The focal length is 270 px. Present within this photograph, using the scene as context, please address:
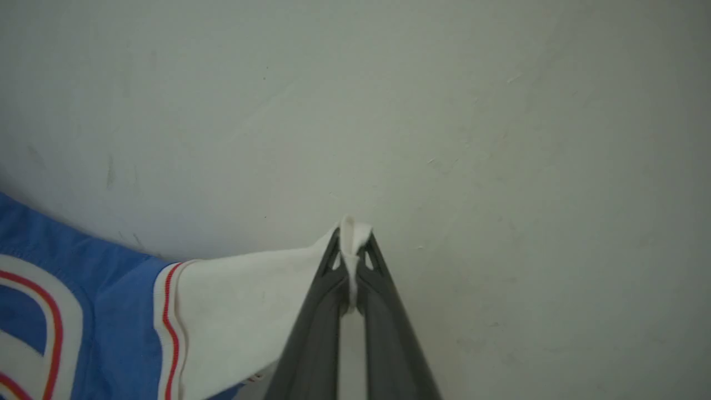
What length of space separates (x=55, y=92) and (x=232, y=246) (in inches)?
5.73

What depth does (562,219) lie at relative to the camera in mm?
163

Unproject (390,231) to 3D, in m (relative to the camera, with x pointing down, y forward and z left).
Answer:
(0.022, 0.180, -0.025)

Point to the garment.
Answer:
[117, 317]

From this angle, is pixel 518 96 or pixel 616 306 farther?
pixel 616 306

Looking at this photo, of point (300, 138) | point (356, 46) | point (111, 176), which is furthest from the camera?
point (111, 176)

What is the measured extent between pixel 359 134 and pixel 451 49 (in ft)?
0.202

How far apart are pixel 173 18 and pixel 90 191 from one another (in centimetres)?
14.0

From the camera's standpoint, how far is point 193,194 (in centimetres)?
18.4

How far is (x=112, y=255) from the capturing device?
203mm

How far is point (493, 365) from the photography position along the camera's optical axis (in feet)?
0.737

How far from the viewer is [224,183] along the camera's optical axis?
0.178 meters

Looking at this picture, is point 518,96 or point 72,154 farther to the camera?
point 72,154

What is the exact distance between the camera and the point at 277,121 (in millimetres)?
157

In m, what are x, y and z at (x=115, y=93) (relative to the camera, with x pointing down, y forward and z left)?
(-0.063, 0.160, 0.140)

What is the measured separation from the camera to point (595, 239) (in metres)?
0.167

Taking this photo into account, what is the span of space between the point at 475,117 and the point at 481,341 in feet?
0.571

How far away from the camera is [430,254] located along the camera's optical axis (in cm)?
18.4
